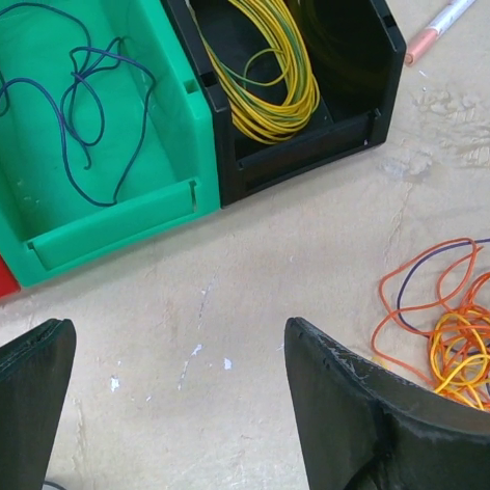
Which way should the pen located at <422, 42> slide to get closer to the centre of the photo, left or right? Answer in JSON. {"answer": "left"}
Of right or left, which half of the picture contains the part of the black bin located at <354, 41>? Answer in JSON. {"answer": "right"}
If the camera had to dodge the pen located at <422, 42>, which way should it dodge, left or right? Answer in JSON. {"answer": "left"}
